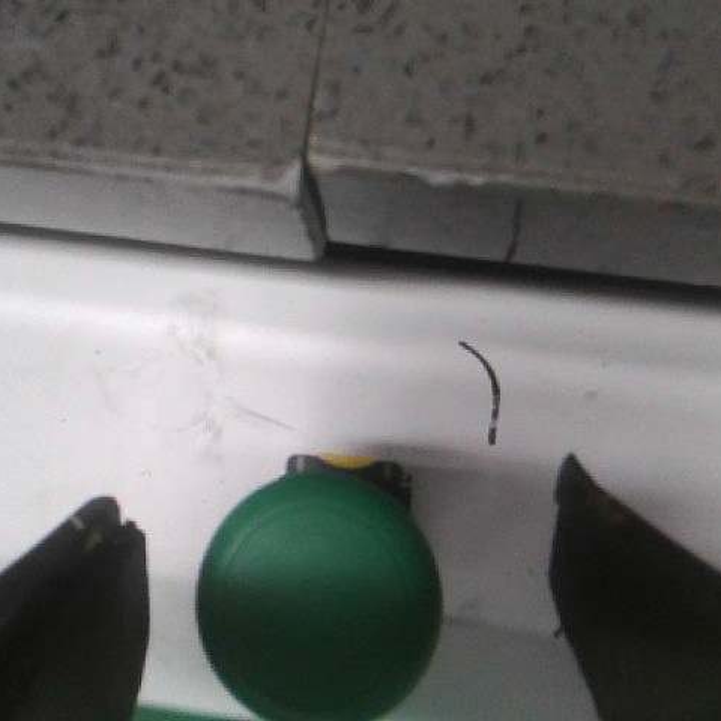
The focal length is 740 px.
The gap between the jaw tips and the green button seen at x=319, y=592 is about 0.009 m.
